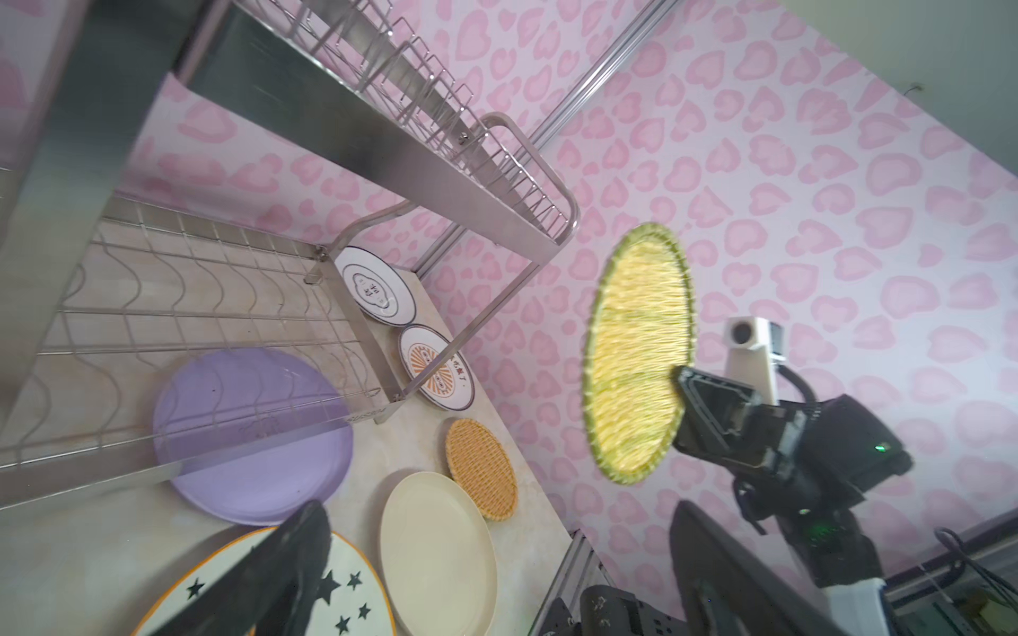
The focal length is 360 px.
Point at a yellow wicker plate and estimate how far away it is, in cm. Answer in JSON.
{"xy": [641, 338], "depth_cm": 28.0}
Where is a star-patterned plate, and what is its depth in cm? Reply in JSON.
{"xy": [351, 608], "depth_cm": 35.0}
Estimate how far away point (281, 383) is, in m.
0.436
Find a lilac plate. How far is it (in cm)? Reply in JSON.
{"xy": [242, 396], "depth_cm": 39.7}
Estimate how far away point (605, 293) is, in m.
0.230
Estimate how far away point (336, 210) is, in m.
0.699
